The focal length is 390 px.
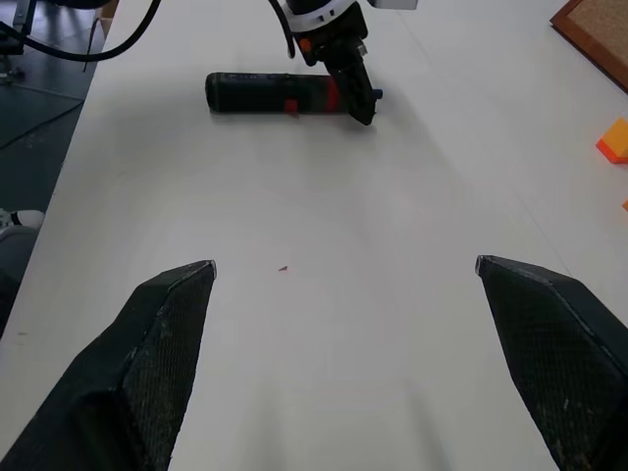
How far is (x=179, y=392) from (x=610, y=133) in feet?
1.62

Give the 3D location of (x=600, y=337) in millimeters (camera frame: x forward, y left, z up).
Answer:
(62, -47, -16)

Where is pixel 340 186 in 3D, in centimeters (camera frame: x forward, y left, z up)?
(32.2, -2.5, 4.1)

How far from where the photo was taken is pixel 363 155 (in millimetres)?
350

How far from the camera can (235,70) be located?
0.40m

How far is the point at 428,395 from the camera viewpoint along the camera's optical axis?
0.729 feet

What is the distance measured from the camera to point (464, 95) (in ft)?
1.45

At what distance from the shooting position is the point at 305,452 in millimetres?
199

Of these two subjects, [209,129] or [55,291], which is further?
[209,129]

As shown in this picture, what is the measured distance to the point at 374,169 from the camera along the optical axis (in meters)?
0.34

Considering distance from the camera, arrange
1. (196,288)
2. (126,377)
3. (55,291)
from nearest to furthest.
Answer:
(126,377) → (196,288) → (55,291)

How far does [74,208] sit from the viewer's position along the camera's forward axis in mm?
275

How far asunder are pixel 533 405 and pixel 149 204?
0.881ft

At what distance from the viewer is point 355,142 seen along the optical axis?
1.180 feet

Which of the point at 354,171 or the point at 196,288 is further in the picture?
the point at 354,171

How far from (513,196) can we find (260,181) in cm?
22.5

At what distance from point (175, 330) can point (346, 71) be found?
0.32m

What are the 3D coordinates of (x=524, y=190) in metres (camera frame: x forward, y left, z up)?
(0.355, -0.197, 0.042)

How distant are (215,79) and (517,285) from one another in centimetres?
32.5

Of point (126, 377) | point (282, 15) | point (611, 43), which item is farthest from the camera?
point (611, 43)

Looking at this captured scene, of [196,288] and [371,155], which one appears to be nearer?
[196,288]

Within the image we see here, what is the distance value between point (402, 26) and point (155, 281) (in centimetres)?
55.9

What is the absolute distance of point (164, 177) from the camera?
0.30 m
